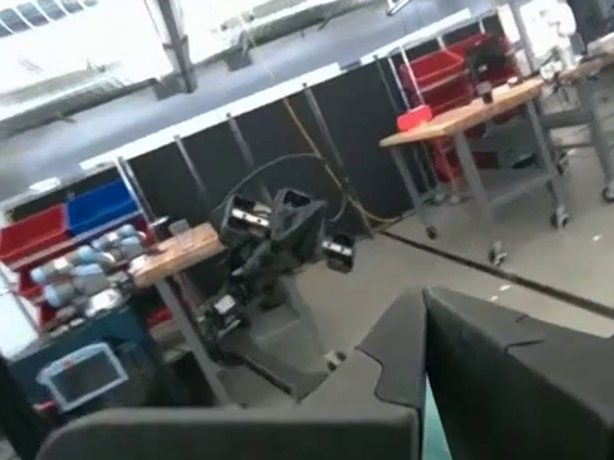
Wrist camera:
Input: Okay, the spot at <532, 128> versus the spot at <233, 332>: which one's closer to the camera?
A: the spot at <233, 332>
B: the spot at <532, 128>
Output: A
Input: The spot at <90, 36> is how far from the camera?
A: 9 feet
B: 13 feet
Output: B
Input: depth from camera for the spot at <160, 210>
A: 15 feet
B: 8 feet
Output: A
Input: From where the camera stands, is the spot at <559, 189> or the spot at <340, 130> closer?
A: the spot at <559, 189>
B: the spot at <340, 130>
Output: A
Input: Range to the spot at <364, 48>?
A: 16 feet
B: 27 feet
C: 10 feet
Output: A
